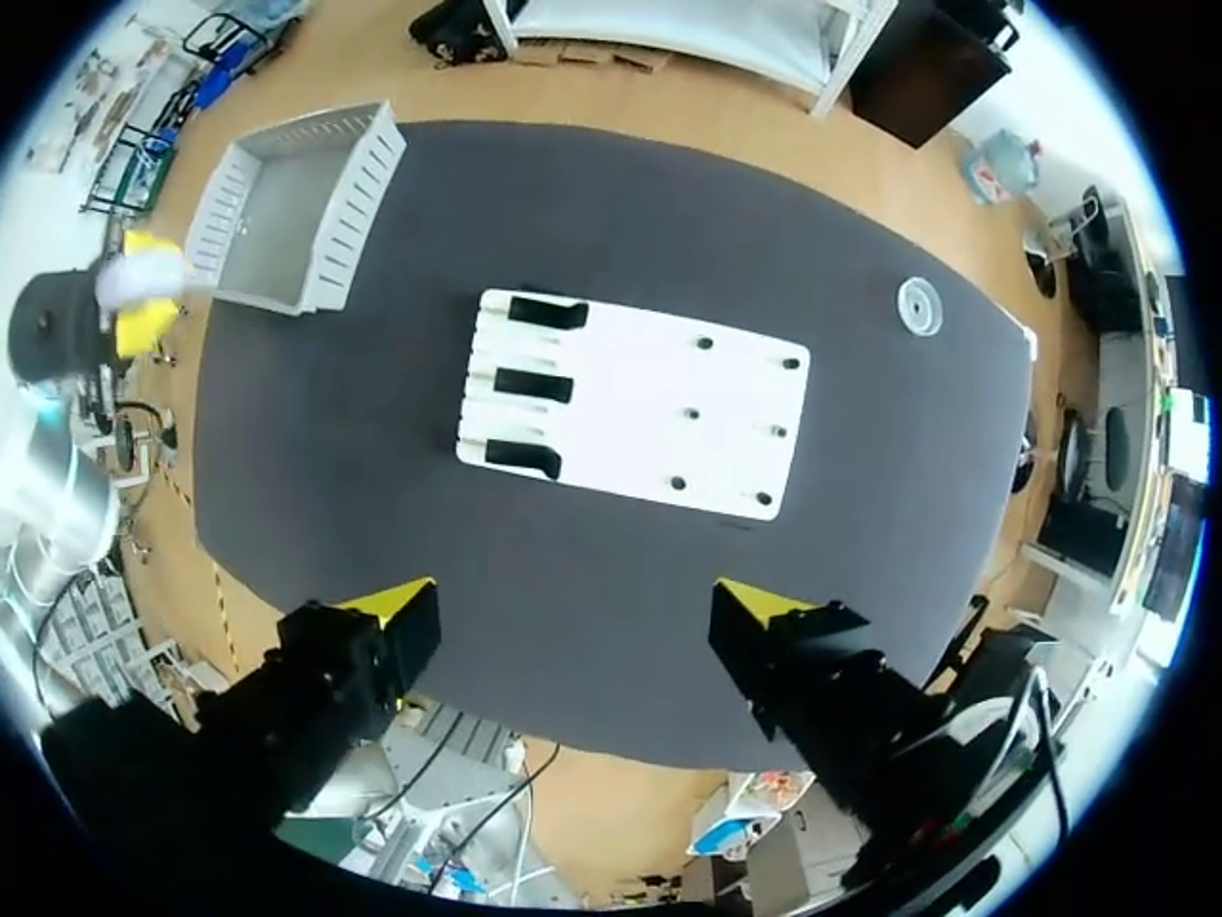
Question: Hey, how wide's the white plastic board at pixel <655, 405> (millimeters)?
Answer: approximately 156 mm

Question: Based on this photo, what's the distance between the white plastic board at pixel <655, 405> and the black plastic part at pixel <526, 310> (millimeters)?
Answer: approximately 133 mm

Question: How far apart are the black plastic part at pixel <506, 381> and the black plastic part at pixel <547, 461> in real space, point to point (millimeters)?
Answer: approximately 72 mm

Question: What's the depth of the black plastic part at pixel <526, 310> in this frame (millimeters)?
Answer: approximately 312 mm

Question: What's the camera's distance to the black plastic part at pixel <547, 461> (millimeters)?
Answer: approximately 321 mm

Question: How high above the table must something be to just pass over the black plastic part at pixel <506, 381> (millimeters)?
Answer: approximately 36 mm

